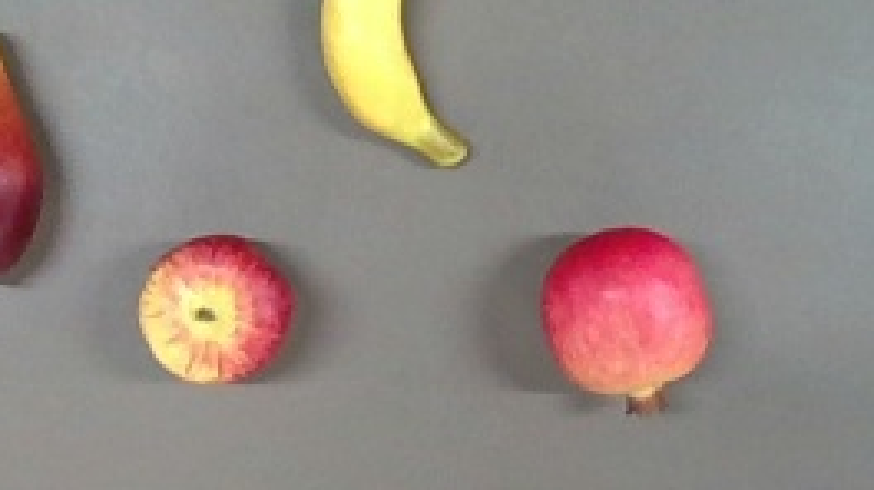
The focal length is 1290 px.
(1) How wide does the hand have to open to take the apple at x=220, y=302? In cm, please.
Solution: roughly 7.0 cm
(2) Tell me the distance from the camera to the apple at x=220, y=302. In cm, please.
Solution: roughly 58.6 cm
